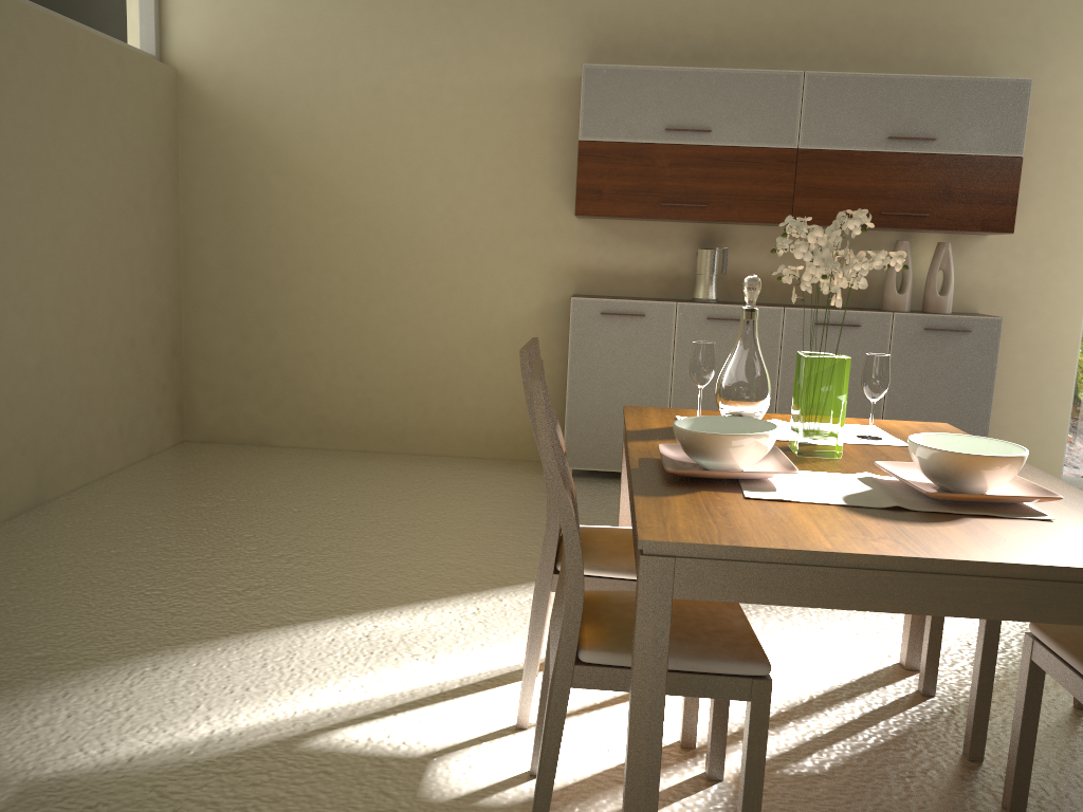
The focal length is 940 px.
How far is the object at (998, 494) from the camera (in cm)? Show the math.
Edge pixels: (888, 473), (1062, 496)
Physical span: about 37.1 cm
Span in the image = sqrt((1062 - 888)^2 + (496 - 473)^2) = 176 px
Distance = focal length * physical span / span in the image = 940 * 37.1 / 176 = 198.1 cm
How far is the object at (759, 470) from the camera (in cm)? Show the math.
Edge pixels: (662, 459), (794, 464)
Physical span: about 29.5 cm
Span in the image = sqrt((794 - 662)^2 + (464 - 459)^2) = 132 px
Distance = focal length * physical span / span in the image = 940 * 29.5 / 132 = 210.1 cm
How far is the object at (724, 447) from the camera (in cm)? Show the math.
Edge pixels: (675, 439), (775, 439)
Physical span: about 22.3 cm
Span in the image = 775 - 675 = 100 px
Distance = focal length * physical span / span in the image = 940 * 22.3 / 100 = 209.6 cm
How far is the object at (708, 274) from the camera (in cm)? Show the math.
Edge pixels: (713, 248), (708, 301)
Physical span: about 29.8 cm
Span in the image = sqrt((713 - 708)^2 + (301 - 248)^2) = 53 px
Distance = focal length * physical span / span in the image = 940 * 29.8 / 53 = 528.5 cm
